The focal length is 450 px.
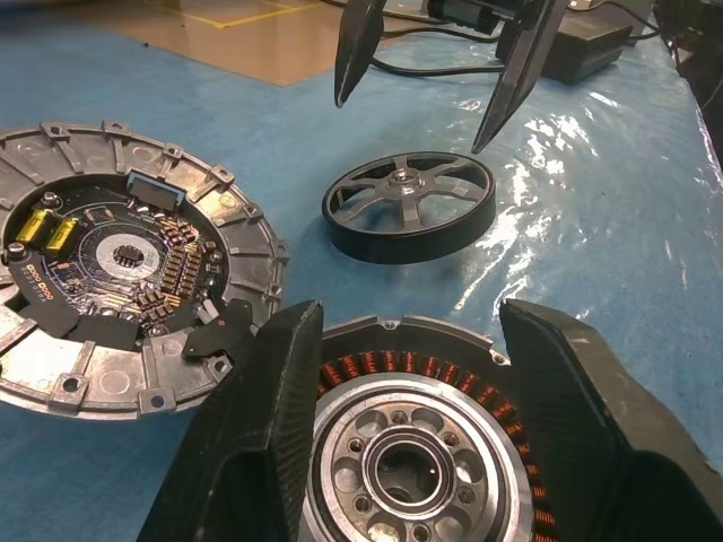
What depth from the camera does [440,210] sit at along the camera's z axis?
0.227m

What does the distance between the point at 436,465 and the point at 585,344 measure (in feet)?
0.177

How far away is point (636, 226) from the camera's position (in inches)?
10.58

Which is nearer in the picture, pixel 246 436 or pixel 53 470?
pixel 246 436

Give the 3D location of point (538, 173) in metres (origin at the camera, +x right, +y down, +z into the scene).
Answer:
(0.118, -0.069, 0.304)

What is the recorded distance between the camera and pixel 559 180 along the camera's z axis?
0.301 m

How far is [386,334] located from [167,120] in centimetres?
26.4

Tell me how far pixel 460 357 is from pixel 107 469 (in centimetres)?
10.7

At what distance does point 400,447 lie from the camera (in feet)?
0.372

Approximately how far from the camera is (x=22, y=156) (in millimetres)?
116

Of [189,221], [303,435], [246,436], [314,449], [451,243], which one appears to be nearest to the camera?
[246,436]

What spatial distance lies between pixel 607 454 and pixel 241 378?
0.056 meters

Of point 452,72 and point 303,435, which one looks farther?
point 452,72

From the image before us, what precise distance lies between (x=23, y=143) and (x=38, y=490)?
0.309 ft

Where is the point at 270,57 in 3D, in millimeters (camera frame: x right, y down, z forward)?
(-97, -222, 450)

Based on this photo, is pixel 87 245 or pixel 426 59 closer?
pixel 87 245

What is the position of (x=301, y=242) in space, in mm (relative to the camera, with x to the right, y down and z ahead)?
(-32, -16, 223)

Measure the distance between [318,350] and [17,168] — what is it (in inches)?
3.57

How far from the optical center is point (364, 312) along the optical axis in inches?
7.51

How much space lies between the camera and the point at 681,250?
0.255 metres

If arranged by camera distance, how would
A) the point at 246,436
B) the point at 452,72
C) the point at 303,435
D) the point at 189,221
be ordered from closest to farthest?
the point at 246,436, the point at 303,435, the point at 189,221, the point at 452,72

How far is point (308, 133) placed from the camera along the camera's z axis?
319 millimetres

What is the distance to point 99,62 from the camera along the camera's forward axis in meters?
0.389
